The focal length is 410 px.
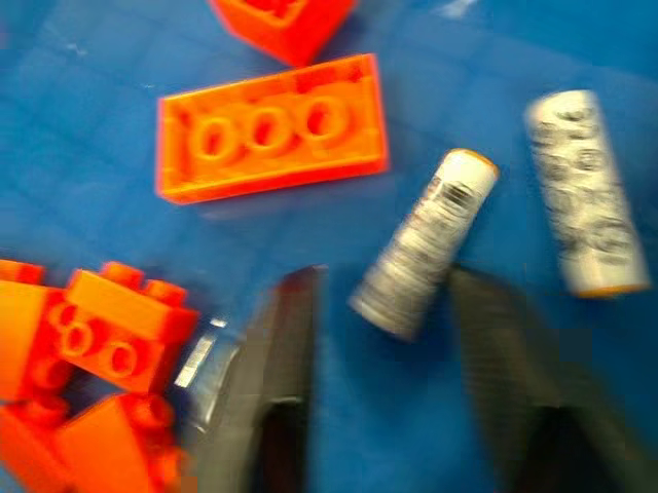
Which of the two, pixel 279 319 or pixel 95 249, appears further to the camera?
pixel 95 249

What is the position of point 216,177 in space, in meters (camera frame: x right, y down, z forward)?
(-0.031, -0.020, 0.117)

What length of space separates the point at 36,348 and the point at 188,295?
0.142ft

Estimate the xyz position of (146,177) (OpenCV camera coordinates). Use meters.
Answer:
(-0.058, -0.023, 0.132)

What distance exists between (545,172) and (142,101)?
130mm

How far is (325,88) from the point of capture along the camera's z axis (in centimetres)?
11.5

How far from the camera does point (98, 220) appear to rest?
0.13m

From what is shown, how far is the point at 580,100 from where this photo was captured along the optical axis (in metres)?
0.10

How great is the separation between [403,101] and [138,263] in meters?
0.09

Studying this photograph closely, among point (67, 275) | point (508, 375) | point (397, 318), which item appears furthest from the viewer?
point (67, 275)

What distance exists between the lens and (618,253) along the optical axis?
0.294ft

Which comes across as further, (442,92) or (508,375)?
(442,92)

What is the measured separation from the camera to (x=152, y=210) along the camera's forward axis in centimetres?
12.9

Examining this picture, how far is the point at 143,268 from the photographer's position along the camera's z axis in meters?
0.12

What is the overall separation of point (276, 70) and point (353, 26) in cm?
2.8

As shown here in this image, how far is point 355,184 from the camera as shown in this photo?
115mm

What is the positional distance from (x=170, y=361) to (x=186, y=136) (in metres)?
0.07

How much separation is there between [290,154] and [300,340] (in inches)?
2.40

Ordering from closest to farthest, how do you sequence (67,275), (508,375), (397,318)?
(508,375), (397,318), (67,275)

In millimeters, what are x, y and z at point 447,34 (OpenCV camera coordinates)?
(37, -64, 122)

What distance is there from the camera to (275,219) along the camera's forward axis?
11.8 cm

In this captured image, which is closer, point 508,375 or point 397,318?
point 508,375

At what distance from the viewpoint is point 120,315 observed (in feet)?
0.35
